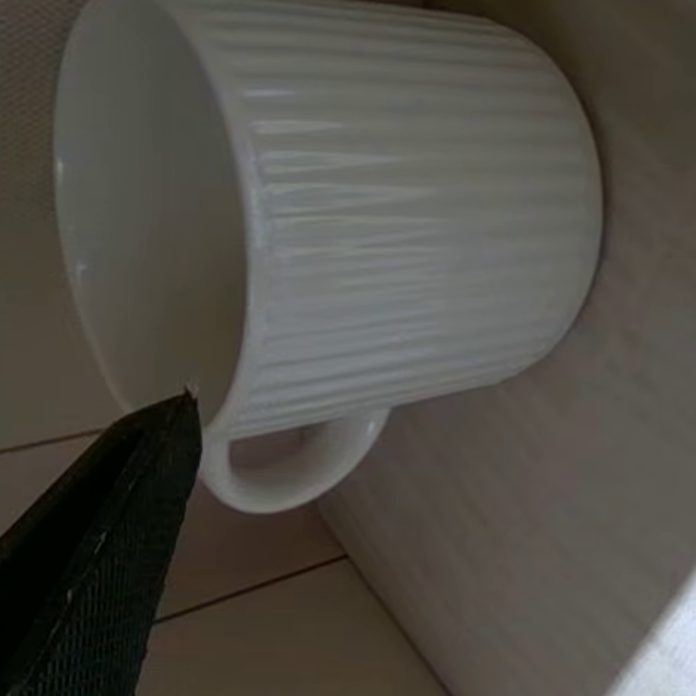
| the white mug at (365, 210) est. width | 0.120 m |
